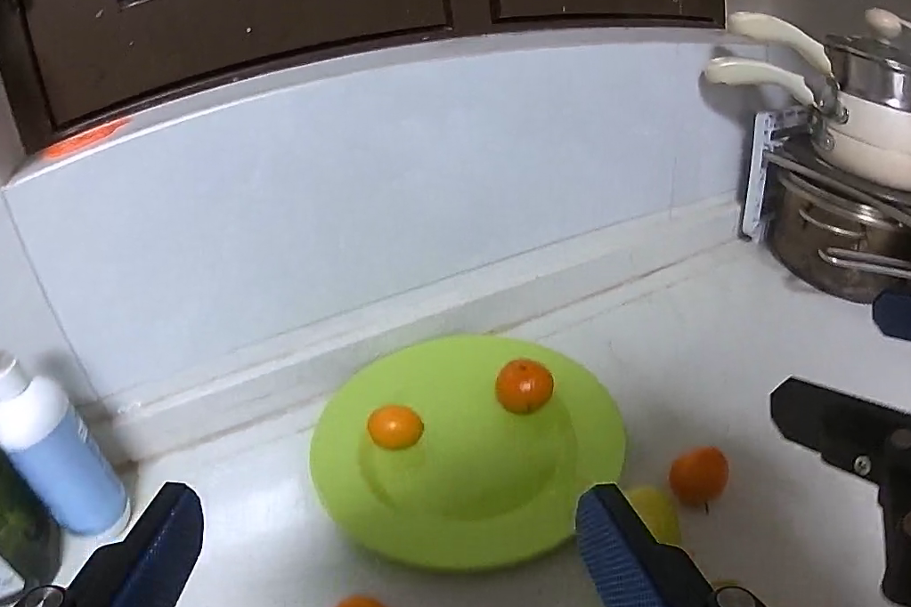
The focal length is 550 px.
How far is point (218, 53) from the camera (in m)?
0.360
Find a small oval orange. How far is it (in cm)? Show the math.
Pixel: (526, 384)
Edge pixels: (495, 386), (554, 386)
Size in the image = 554 − 495 = 59 px
Physical size ≈ 4.3 cm
Distance from the camera = focal length × physical size ÷ size in the image = 550 × 4.3 ÷ 59 = 40.1 cm
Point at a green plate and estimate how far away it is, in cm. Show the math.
Pixel: (486, 492)
Edge pixels: (310, 453), (623, 453)
Size in the image = 623 − 310 = 313 px
Physical size ≈ 21.6 cm
Distance from the camera = focal length × physical size ÷ size in the image = 550 × 21.6 ÷ 313 = 38.0 cm
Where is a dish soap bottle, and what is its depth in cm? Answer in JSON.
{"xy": [36, 424], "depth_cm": 28.8}
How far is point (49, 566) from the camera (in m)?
0.323
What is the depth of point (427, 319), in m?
0.458
